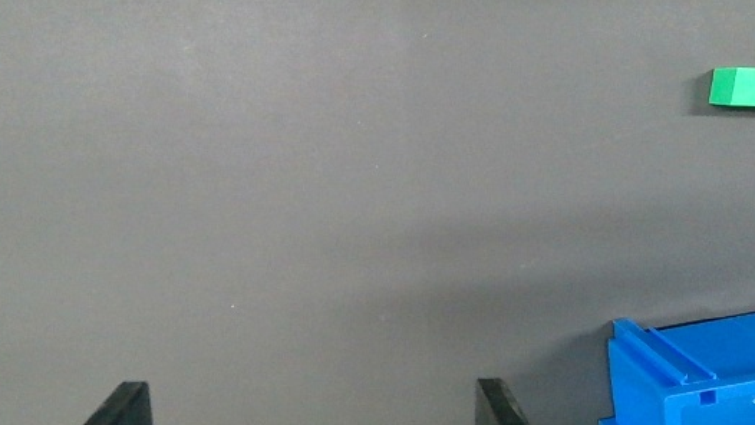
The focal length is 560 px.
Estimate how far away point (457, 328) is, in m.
0.597
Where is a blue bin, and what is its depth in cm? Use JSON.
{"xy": [708, 394], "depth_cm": 44.3}
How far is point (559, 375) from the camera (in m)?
0.608
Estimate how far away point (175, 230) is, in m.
0.575
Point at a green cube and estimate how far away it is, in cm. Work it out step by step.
Pixel: (739, 86)
Endpoints: (742, 68), (742, 106)
Size in the image = 106 - 68 = 38 px
True size ≈ 3.6 cm
Distance = focal length · true size / size in the image = 560 · 3.6 / 38 = 53.1 cm
